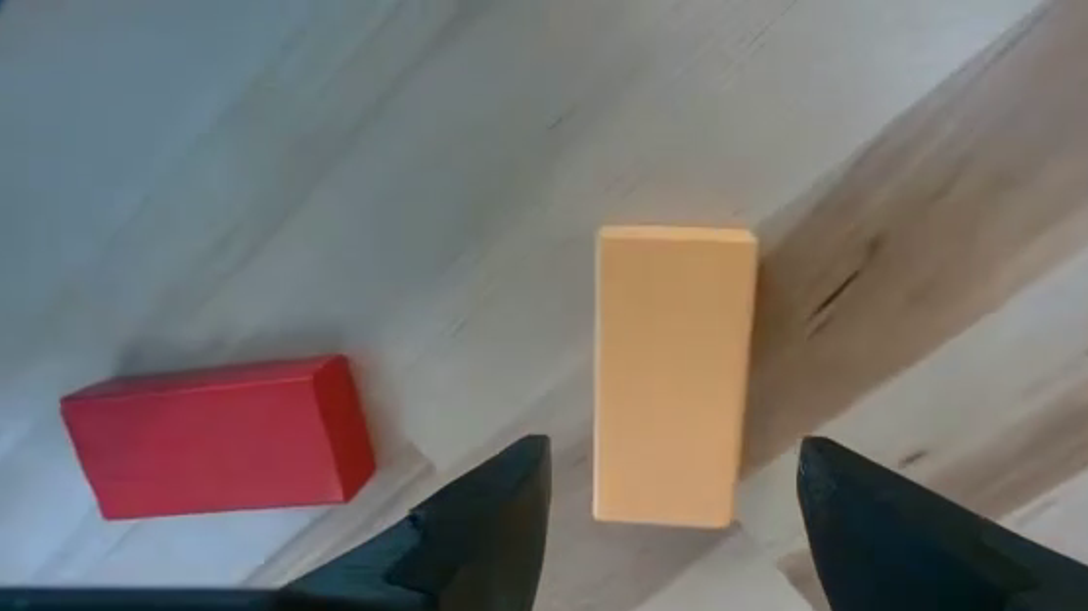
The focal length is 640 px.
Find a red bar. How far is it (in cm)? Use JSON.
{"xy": [216, 435], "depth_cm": 13.7}
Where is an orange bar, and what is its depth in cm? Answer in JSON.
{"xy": [674, 373], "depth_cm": 12.4}
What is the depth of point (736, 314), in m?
0.12
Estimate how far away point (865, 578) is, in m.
0.08
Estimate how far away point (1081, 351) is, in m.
0.13
